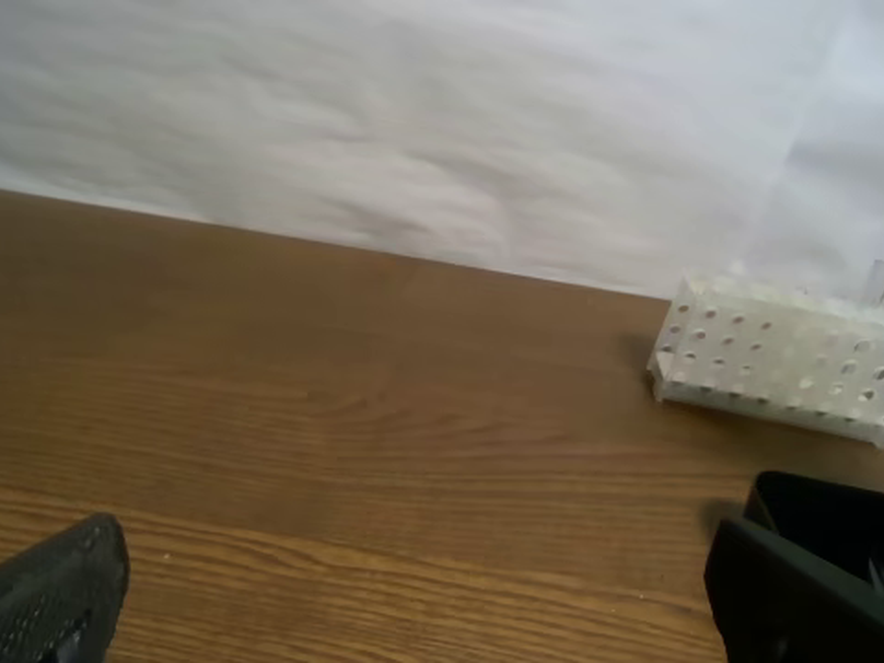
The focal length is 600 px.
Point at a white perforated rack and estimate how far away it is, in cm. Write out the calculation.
Position in the image: (767, 352)
Endpoints: (773, 418), (799, 294)
Size in the image = √((799 - 773)² + (418 - 294)²) = 127 px
True size ≈ 10.0 cm
Depth = focal length · true size / size in the image = 600 · 10.0 / 127 = 47.2 cm
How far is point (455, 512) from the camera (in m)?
0.337
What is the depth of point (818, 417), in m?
0.467
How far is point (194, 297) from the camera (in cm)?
50.2
